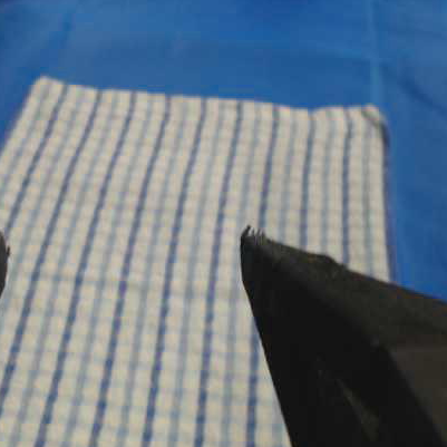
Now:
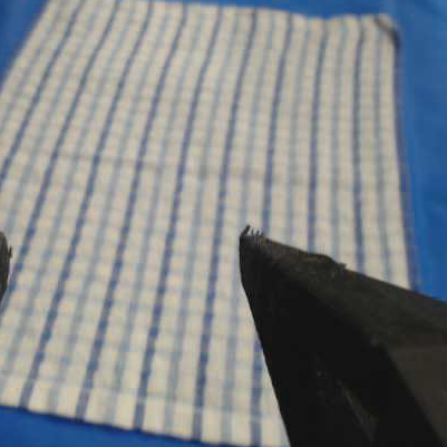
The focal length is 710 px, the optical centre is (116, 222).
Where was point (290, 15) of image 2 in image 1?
[275, 107]
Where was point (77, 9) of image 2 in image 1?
[58, 105]
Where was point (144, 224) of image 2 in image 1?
[128, 357]
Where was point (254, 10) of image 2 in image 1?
[239, 103]
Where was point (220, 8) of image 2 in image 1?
[203, 101]
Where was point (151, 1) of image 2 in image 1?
[133, 95]
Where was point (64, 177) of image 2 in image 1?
[44, 302]
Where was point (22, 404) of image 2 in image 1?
out of view
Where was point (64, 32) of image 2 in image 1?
[44, 132]
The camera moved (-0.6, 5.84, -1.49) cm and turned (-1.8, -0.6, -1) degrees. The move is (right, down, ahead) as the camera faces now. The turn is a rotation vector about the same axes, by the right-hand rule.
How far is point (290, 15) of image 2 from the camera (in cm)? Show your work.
Match in image 1: (275, 107)
Lens distortion: small
With the camera's turn undone = (275, 107) rotated by (1.8, 0.6, 1) degrees = (286, 87)
Parallax in y = 87 − 15 = 72 px
Pixels from centre = 87 − 222 = -135 px
Depth = (focal length × move down − pixels from centre × move ahead) ÷ parallax = (710 × 5.84 − (-135) × (-1.49)) ÷ 72 = (4146.4 − 201.15) ÷ 72 = 3945.25 ÷ 72 = 54.8 cm
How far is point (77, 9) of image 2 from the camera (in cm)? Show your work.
Match in image 1: (58, 105)
Lens distortion: small
With the camera's turn undone = (58, 105) rotated by (1.8, 0.6, 1) degrees = (67, 81)
Parallax in y = 81 − 9 = 72 px
Pixels from centre = 81 − 222 = -141 px
Depth = (focal length × move down − pixels from centre × move ahead) ÷ parallax = (710 × 5.84 − (-141) × (-1.49)) ÷ 72 = (4146.4 − 210.09) ÷ 72 = 3936.31 ÷ 72 = 54.7 cm
